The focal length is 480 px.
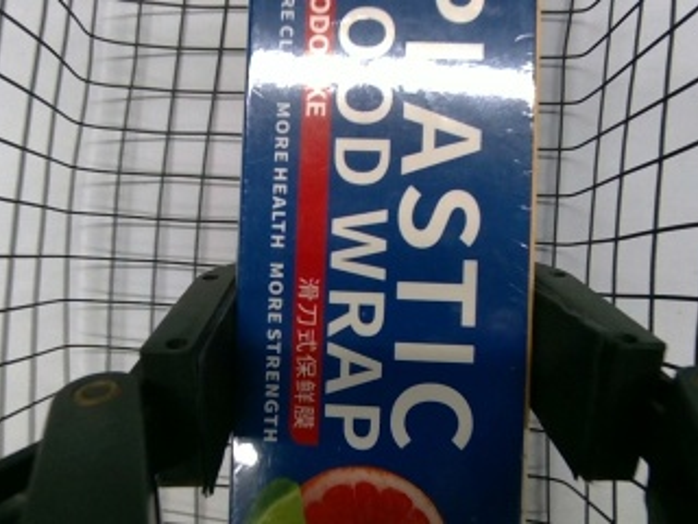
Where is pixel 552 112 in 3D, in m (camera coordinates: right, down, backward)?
(0.059, -0.043, -0.137)

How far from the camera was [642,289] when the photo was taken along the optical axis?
0.441 ft

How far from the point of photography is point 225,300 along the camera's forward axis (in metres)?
0.08

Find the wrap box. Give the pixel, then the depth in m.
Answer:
[391,252], 0.072 m

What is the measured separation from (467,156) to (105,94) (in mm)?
128

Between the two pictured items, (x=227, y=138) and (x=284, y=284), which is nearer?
(x=284, y=284)

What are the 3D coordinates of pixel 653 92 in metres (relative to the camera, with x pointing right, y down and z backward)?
(0.086, -0.048, -0.135)

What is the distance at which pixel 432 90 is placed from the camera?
7.2 centimetres

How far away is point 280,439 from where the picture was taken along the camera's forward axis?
0.07 meters

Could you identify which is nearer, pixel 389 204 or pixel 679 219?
pixel 389 204

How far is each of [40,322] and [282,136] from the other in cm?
12.2

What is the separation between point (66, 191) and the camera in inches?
5.85

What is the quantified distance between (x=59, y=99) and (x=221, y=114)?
0.180 feet

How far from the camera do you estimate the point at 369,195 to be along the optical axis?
0.07 metres

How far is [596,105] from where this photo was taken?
137 mm

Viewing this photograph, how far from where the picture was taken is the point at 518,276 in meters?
0.07

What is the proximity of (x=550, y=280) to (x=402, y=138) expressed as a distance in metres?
0.03
